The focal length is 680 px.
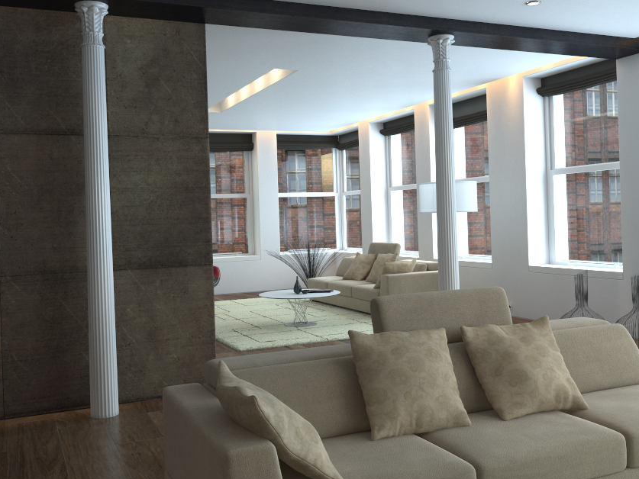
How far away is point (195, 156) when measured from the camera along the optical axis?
5.25 metres

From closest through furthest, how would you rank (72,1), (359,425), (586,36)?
(359,425) → (72,1) → (586,36)

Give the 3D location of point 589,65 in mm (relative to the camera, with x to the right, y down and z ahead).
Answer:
(3083, -1992, 7753)

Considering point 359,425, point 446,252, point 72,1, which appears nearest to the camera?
point 359,425

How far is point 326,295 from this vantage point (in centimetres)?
817

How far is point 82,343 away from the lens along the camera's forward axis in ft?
16.2

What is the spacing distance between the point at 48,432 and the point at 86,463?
73cm

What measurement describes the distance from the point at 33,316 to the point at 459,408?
317 cm

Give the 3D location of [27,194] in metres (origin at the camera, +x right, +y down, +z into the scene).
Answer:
(-2.07, -0.32, 4.75)

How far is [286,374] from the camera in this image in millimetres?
2985

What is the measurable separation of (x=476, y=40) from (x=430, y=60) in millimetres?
1224

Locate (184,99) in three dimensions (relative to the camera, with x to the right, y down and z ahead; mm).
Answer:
(-1052, -1090, 5214)

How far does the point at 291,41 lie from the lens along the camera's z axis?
6255 millimetres

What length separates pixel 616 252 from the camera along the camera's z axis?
7620 millimetres

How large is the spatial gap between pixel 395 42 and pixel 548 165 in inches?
122

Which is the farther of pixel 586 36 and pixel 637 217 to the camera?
pixel 637 217

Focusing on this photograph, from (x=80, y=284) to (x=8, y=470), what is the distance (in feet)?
4.95

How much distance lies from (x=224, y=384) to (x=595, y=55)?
5.84 meters

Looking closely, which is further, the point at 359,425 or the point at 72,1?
the point at 72,1

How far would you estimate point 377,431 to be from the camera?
2897mm

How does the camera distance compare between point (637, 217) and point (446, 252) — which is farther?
point (637, 217)

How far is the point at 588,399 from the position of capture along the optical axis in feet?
11.3

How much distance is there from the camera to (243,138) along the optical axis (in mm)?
12767
